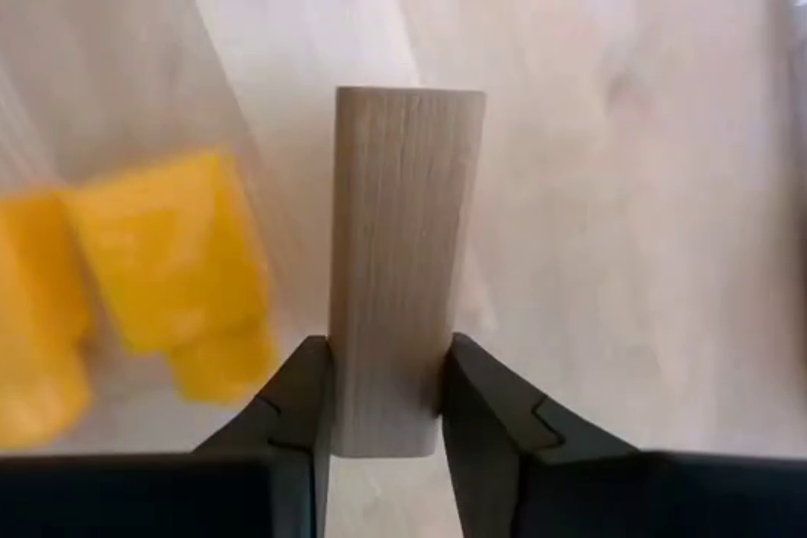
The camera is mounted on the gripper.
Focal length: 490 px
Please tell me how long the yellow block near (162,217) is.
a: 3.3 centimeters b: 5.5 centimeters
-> b
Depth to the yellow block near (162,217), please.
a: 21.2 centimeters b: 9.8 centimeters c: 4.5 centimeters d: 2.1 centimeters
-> b
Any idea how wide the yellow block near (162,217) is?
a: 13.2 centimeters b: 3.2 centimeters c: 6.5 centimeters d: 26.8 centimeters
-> b
